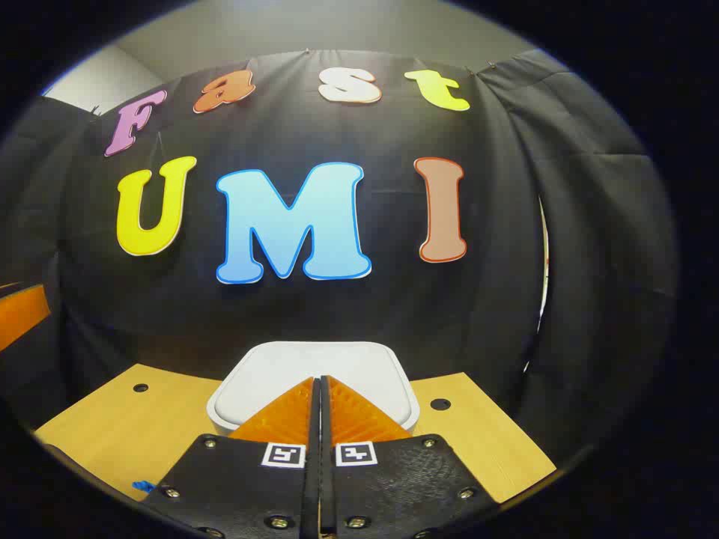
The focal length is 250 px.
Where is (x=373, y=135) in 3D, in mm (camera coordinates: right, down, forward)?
(50, -381, 519)

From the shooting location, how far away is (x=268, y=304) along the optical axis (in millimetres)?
508

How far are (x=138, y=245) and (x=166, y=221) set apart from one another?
0.408 feet

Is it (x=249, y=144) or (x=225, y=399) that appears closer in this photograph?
(x=225, y=399)

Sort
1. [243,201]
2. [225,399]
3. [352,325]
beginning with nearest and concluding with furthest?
1. [225,399]
2. [243,201]
3. [352,325]

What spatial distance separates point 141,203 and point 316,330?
0.625m

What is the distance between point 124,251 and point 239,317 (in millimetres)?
427

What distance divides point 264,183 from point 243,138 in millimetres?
178

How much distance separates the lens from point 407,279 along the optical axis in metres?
0.563

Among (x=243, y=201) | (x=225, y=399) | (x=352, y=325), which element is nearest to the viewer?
(x=225, y=399)

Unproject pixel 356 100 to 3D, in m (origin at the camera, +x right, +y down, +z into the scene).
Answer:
(0.018, -0.534, 0.517)

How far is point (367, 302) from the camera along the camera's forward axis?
548 millimetres

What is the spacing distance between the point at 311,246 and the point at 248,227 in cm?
14.6

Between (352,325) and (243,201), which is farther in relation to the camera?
(352,325)

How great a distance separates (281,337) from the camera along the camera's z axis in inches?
20.68

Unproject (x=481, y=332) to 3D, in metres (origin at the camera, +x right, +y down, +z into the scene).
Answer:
(0.367, 0.201, 0.627)

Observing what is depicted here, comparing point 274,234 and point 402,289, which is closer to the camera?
point 274,234

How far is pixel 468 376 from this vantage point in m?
0.652

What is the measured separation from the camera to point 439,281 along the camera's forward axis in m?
0.584

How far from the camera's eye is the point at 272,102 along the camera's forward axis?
1.584 feet

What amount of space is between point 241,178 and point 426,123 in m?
0.522

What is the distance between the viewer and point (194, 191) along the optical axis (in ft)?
1.513
